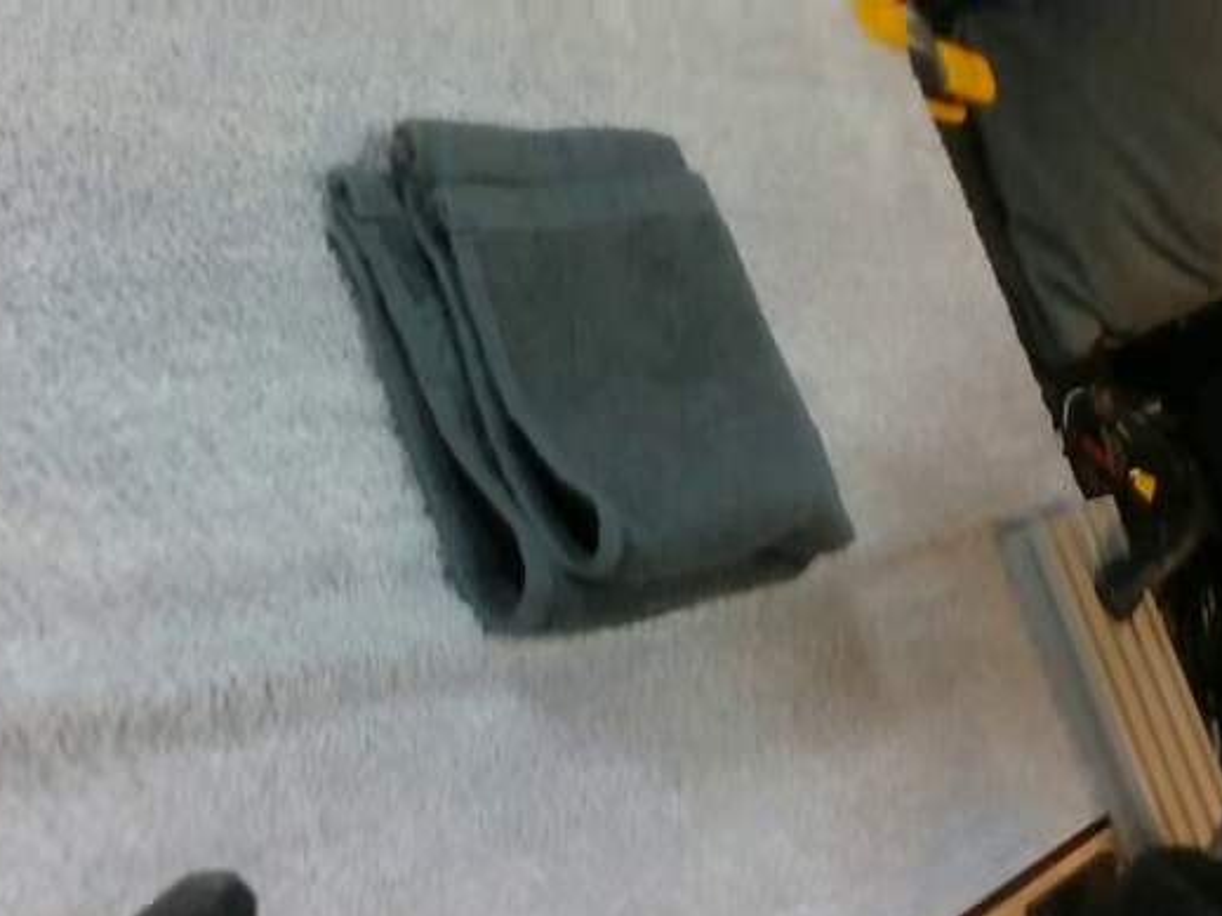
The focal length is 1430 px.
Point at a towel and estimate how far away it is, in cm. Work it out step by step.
Position in the image: (601, 422)
Endpoints: (497, 128), (670, 606)
Size in pixels = √((670 - 497)² + (606 - 128)²) = 508 px
Real size ≈ 15.1 cm
Depth = focal length × real size / size in pixels = 1430 × 15.1 / 508 = 42.5 cm
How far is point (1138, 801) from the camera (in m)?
0.578
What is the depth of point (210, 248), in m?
0.355
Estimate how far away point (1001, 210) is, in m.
1.229
